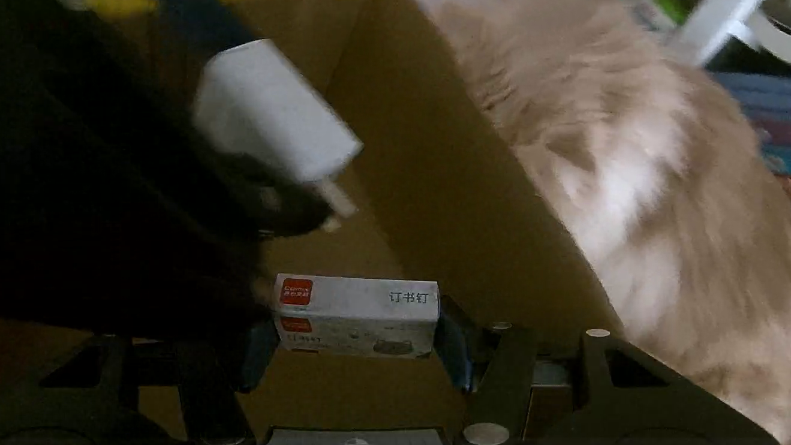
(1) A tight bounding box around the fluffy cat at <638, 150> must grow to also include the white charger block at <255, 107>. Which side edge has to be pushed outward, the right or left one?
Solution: left
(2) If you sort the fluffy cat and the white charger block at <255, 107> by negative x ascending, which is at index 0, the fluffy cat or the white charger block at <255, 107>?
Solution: the fluffy cat
